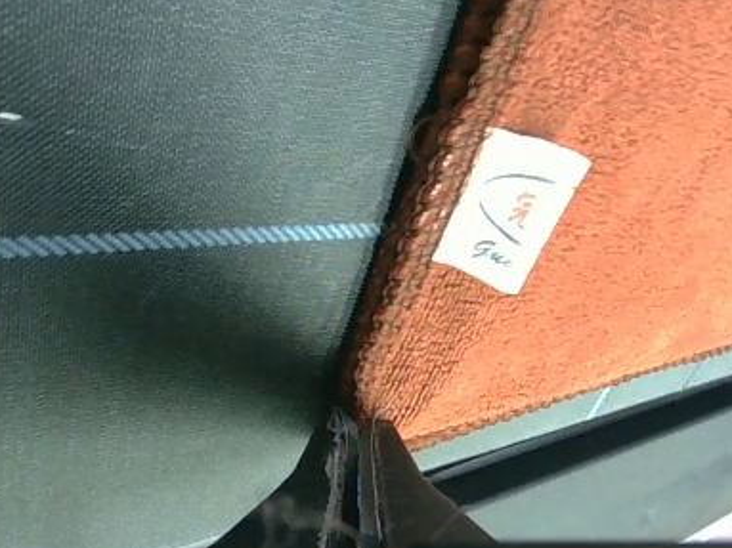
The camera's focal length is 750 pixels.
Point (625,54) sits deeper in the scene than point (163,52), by 38 millimeters.
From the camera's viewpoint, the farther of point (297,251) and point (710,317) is point (710,317).
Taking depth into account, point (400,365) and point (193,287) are 46 millimeters apart.
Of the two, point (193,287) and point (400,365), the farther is point (400,365).
